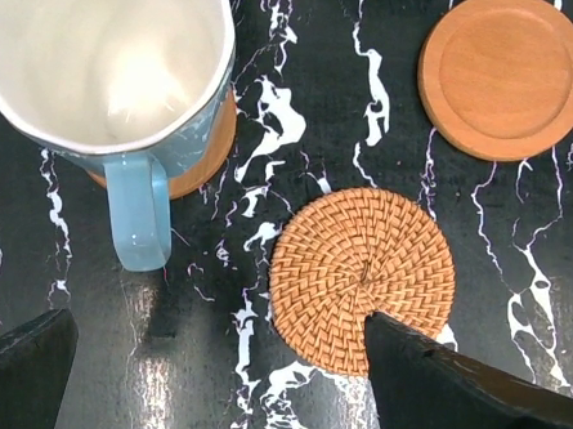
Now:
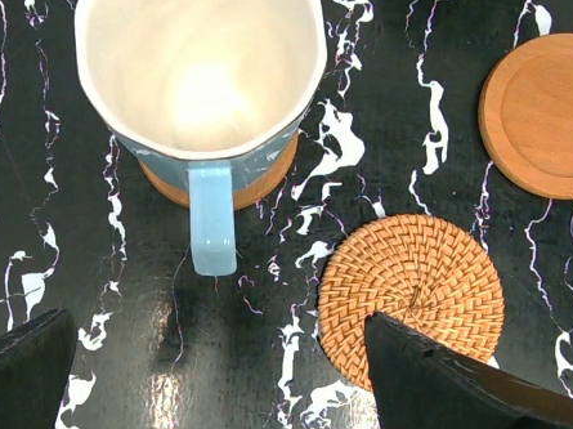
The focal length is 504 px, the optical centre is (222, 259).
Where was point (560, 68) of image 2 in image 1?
[497, 28]
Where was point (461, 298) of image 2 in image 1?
[412, 268]
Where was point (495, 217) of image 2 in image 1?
[441, 184]
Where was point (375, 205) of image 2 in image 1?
[320, 181]
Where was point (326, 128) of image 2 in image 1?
[265, 105]
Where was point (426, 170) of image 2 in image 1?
[369, 142]
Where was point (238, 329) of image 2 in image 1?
[191, 318]
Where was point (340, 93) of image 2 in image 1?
[277, 68]
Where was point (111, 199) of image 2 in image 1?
[50, 195]
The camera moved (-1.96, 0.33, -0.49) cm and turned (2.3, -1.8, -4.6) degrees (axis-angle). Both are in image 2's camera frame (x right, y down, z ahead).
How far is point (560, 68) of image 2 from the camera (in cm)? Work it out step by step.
In image 1: (497, 28)
Lens distortion: too large to triangulate
Estimated depth ≈ 26.9 cm
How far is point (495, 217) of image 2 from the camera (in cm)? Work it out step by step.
In image 1: (441, 184)
Lens distortion: small
Without the rotation = (441, 184) rotated by (-2.3, 1.8, 4.6) degrees = (464, 222)
Disparity in x = 464 - 495 = -31 px
Pixels from centre = 464 - 222 = 242 px
Depth = (focal length * move right - pixels from centre * move ahead) / disparity = (504 * (-1.96) - 242 * (-0.49)) / (-31) = (-987.84 - (-118.58)) / (-31) = -869.26 / (-31) = 28.0 cm
